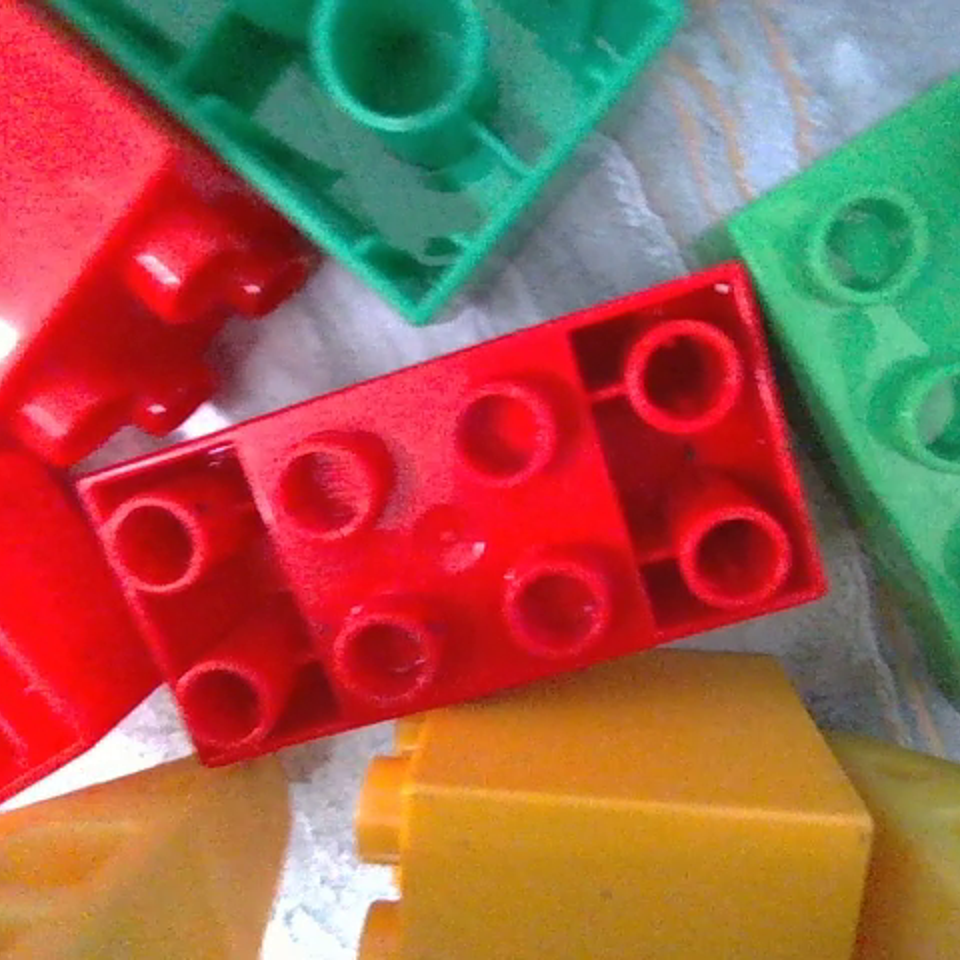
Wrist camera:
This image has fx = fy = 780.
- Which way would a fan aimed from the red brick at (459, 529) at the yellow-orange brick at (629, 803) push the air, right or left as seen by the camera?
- right
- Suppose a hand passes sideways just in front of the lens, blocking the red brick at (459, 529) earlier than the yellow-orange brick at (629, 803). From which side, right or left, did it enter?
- left
